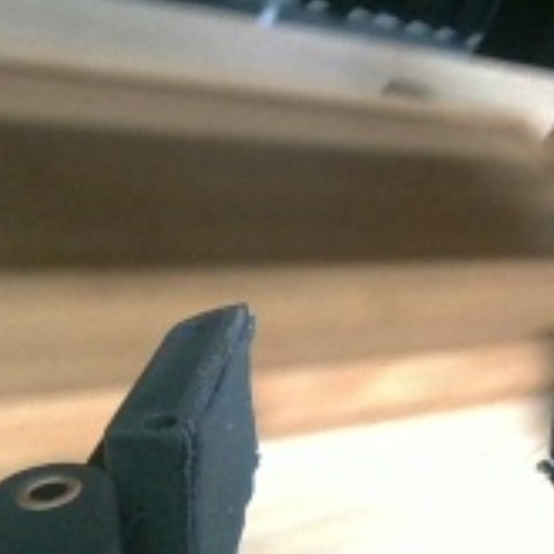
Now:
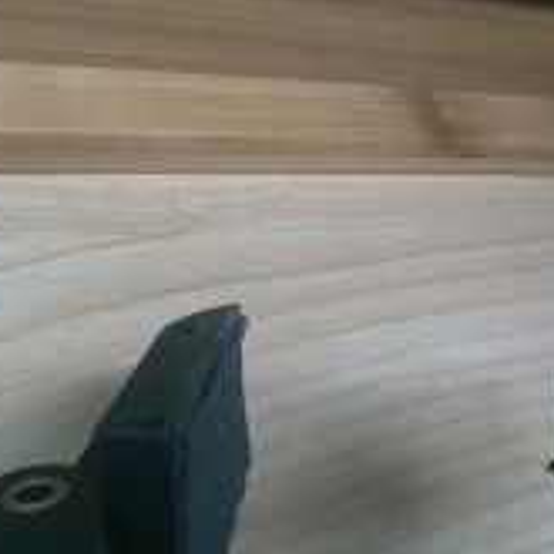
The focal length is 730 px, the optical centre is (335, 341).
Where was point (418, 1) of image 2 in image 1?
[221, 281]
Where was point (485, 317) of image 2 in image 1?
out of view
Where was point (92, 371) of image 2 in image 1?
out of view
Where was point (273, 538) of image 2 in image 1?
out of view
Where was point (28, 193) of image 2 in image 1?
out of view
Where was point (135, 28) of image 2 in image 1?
out of view
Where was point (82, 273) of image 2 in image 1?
out of view
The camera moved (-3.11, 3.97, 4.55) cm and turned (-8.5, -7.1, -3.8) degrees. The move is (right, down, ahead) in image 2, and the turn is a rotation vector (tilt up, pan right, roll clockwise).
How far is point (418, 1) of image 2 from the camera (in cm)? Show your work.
In image 1: (221, 281)
Lens distortion: small
Without the rotation = (221, 281) rotated by (8.5, 7.1, 3.8) degrees = (319, 166)
Shift in y = 166 - 1 = 165 px
Pixels from centre = 166 - 341 = -175 px
Depth = (focal length * move down - pixels from centre * move ahead) / shift = (730 * 3.97 - (-175) * 4.55) / 165 = (2898.1 - (-796.25)) / 165 = 3694.35 / 165 = 22.4 cm
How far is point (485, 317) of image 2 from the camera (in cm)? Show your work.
In image 1: out of view, so can't triangulate
Estimated depth ~ 15.3 cm
